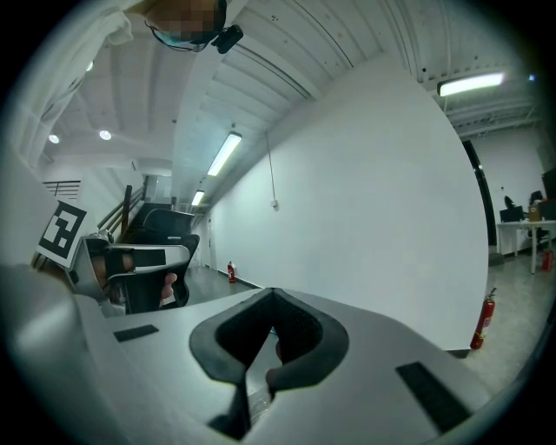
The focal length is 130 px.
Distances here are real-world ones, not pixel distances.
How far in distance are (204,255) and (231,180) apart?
348.5cm

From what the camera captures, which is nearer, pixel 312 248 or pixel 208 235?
pixel 312 248

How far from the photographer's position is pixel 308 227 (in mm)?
1292

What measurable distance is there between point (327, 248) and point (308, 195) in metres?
0.548

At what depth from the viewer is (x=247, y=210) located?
2189 mm

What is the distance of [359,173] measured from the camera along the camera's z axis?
0.915m

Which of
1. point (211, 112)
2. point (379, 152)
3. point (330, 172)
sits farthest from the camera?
point (211, 112)

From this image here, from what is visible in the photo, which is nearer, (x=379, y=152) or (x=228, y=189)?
(x=379, y=152)

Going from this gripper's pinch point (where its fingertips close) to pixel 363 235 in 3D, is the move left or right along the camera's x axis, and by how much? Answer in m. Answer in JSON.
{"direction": "right", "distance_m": 0.673}

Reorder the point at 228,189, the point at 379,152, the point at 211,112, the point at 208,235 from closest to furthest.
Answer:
the point at 379,152
the point at 211,112
the point at 228,189
the point at 208,235

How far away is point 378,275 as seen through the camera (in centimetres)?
80.3

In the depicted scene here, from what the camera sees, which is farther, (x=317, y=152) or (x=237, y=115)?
(x=237, y=115)

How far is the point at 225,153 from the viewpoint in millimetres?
1748

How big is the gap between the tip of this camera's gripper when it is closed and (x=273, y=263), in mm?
1663

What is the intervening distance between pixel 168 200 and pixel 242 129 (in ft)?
10.362

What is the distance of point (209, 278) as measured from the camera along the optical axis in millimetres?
2877

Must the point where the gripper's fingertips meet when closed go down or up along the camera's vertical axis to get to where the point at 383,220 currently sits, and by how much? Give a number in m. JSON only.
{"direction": "up", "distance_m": 0.083}

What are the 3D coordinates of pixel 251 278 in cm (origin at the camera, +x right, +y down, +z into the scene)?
(-43.9, 92.4, 212.4)

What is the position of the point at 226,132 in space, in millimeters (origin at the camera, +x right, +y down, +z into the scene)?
(-787, -1422, 1712)

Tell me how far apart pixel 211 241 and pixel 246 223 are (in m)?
2.401

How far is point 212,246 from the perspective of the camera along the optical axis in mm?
3907

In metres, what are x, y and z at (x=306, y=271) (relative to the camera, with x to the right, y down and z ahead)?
(0.302, 0.493, 1.309)

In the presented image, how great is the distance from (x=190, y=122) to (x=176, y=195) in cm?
254.6

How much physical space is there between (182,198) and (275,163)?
3.628m

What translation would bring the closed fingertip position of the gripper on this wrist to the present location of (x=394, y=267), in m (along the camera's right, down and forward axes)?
(0.838, 0.250, 0.613)

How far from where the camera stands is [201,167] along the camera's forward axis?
242.7cm

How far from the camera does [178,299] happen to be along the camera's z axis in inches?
31.05
